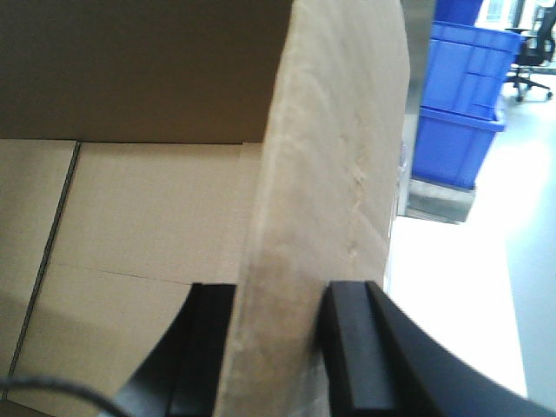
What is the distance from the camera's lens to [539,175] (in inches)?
109.34

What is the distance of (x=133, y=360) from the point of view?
1.161 feet

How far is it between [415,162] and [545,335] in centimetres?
109.5

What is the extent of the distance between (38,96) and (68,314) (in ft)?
0.628

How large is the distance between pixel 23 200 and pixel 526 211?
2575 mm

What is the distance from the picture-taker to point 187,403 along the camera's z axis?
7.2cm

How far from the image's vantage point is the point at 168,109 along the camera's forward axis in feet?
1.083

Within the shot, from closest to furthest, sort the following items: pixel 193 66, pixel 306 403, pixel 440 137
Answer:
pixel 306 403
pixel 193 66
pixel 440 137

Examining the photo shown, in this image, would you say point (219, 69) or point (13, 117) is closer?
point (219, 69)

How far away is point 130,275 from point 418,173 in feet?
2.507

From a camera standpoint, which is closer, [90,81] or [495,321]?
[90,81]

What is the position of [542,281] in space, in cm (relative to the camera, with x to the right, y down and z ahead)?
(117.2, 39.1, 191.6)

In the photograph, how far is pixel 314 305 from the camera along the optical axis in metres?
0.101

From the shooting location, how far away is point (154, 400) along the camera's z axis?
72 millimetres

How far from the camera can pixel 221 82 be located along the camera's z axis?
284 mm

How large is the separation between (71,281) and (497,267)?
60.9 centimetres

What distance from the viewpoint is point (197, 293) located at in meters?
0.102

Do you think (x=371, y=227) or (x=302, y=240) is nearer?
(x=302, y=240)

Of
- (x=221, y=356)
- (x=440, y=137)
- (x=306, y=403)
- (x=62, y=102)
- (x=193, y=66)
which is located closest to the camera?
(x=221, y=356)

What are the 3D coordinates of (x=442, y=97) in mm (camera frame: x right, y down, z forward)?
(335, -194, 879)

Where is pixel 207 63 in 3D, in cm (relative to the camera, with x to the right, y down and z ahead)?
(-4.3, -7.9, 26.5)

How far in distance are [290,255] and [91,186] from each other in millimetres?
383

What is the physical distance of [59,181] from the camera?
0.434 metres
